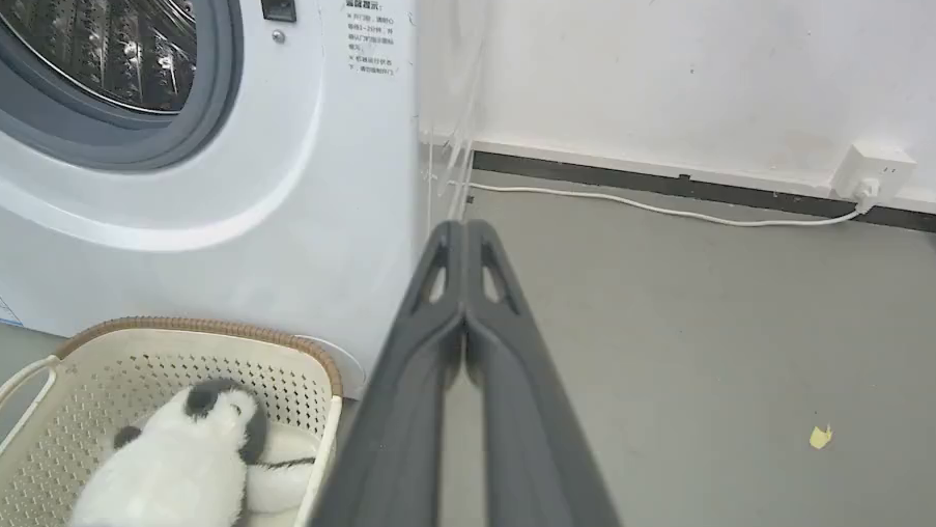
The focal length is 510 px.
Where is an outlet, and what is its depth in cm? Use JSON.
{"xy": [875, 162], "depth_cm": 81.9}
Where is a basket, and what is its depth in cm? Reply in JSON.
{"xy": [138, 357], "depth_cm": 54.0}
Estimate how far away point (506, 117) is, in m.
0.916
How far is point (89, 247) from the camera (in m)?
0.500
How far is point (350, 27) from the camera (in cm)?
31.2
